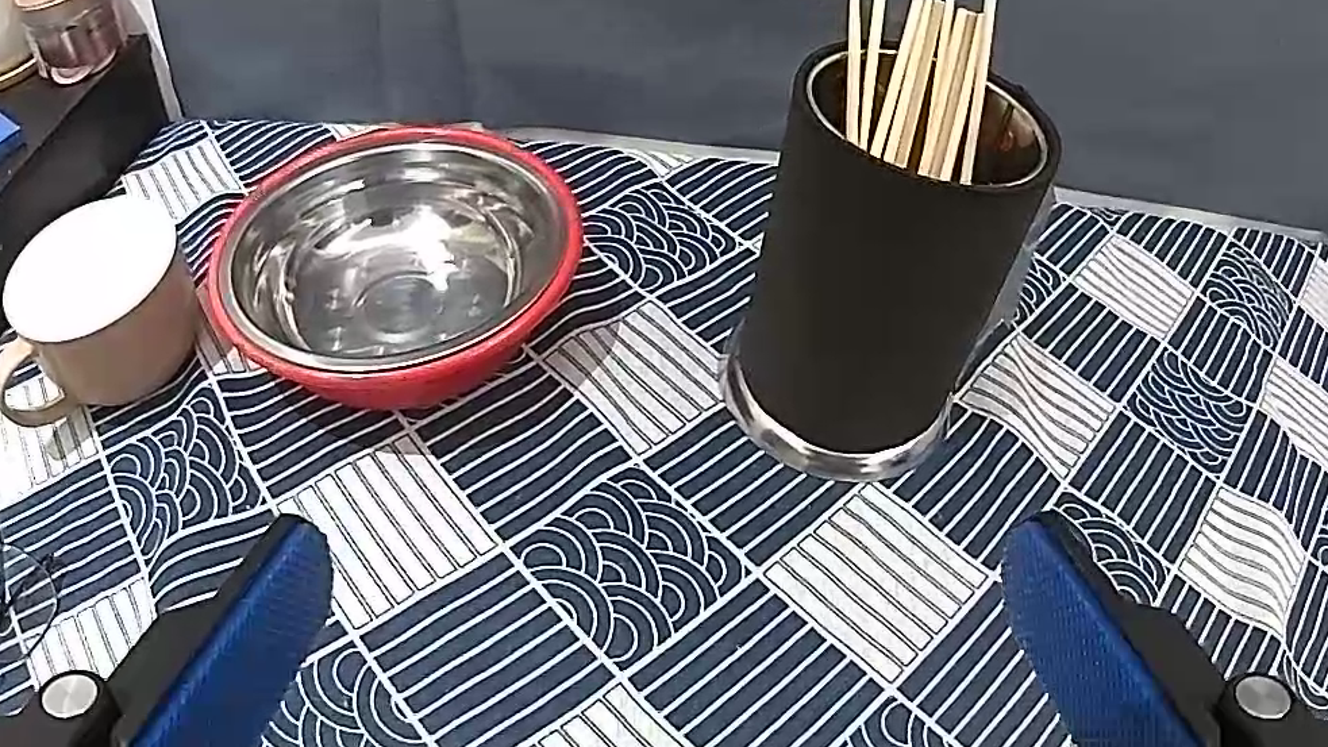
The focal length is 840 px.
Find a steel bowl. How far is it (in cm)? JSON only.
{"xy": [384, 269], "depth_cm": 42.3}
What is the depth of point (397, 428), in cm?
37.3
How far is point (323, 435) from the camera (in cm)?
36.3
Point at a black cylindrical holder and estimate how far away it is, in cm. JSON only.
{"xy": [880, 276], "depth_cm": 30.1}
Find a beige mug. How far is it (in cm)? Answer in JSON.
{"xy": [99, 293], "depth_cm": 32.5}
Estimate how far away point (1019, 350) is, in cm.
43.6
